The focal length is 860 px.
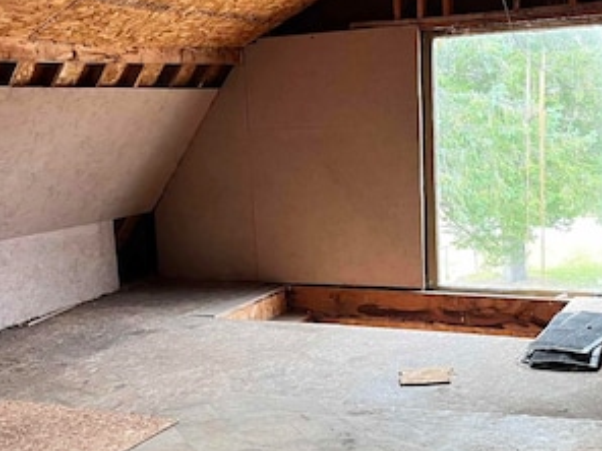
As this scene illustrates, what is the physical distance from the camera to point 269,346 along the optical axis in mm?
5936

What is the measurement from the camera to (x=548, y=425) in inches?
165

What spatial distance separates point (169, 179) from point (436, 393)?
4.26 metres

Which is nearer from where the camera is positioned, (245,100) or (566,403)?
(566,403)

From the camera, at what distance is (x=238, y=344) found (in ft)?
19.8

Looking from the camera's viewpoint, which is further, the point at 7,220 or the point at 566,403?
the point at 7,220

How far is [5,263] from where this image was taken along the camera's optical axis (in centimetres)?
680

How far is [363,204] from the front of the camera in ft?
24.5

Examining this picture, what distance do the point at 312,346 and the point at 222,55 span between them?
2833 mm

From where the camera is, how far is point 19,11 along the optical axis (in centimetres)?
508

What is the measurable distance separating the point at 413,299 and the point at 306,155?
5.24 ft

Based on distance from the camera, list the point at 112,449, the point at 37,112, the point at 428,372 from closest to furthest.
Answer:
the point at 112,449
the point at 428,372
the point at 37,112

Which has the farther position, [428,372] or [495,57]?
[495,57]

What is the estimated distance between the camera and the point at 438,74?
23.5 ft

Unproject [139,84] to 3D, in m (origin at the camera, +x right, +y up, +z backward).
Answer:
(-1.26, 1.10, -6.78)

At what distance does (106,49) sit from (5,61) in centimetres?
78

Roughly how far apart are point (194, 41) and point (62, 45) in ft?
4.78

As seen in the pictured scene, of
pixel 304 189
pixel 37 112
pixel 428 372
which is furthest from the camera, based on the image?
pixel 304 189

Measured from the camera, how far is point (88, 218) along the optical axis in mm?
7621

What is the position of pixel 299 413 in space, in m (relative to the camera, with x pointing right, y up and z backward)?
(0.00, -1.01, -4.58)

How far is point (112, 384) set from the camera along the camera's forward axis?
5.26 m

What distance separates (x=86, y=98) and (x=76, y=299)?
78.8 inches

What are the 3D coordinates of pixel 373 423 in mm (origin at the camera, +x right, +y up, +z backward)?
(374, -1025, -4382)
